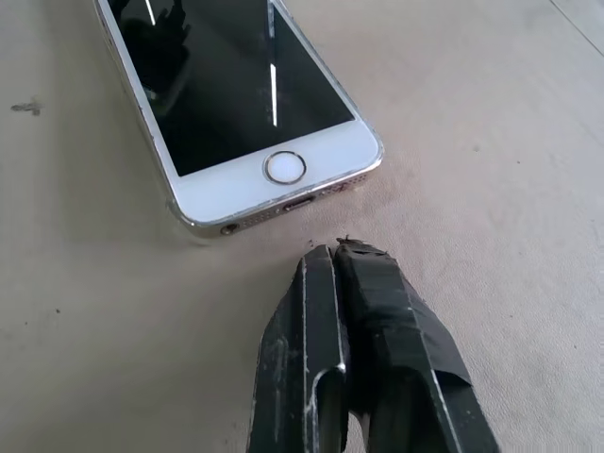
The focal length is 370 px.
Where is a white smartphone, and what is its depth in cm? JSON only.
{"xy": [255, 131], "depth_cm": 10.6}
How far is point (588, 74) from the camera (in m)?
0.152
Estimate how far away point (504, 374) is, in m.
0.096
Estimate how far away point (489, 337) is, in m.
0.099
